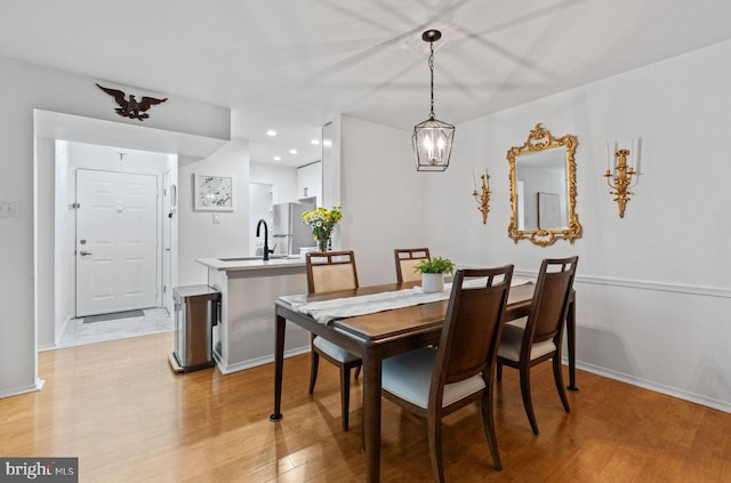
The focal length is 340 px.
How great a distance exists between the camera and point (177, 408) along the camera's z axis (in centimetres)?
228

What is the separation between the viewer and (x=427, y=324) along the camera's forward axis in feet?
5.29

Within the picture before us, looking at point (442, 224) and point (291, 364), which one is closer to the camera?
point (291, 364)

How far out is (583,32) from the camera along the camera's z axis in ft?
6.99

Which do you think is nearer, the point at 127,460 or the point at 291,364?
the point at 127,460

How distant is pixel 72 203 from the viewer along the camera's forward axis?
4535 mm

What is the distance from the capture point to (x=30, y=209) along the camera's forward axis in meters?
2.47

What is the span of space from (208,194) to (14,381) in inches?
103

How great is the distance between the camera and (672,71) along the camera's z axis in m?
2.47

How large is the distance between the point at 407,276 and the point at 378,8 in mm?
2028

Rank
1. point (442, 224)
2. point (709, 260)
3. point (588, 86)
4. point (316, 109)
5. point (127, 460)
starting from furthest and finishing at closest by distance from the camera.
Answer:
point (442, 224), point (316, 109), point (588, 86), point (709, 260), point (127, 460)

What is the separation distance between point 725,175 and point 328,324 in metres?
2.77

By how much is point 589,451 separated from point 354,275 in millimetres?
1803

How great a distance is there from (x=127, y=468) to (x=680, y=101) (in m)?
4.09

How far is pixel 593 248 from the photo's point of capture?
290 cm

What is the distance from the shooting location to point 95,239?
4691 millimetres

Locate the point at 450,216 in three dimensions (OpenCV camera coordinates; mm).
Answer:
(1022, -302, 4109)

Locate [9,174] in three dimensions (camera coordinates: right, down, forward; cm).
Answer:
(-250, -47, 240)

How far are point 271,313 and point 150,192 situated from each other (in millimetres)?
3350

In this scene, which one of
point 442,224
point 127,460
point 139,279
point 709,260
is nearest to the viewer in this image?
point 127,460

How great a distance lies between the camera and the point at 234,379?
9.00 feet

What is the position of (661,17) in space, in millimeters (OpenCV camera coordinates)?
(1726, -1304, 1992)

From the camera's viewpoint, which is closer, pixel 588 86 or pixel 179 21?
pixel 179 21
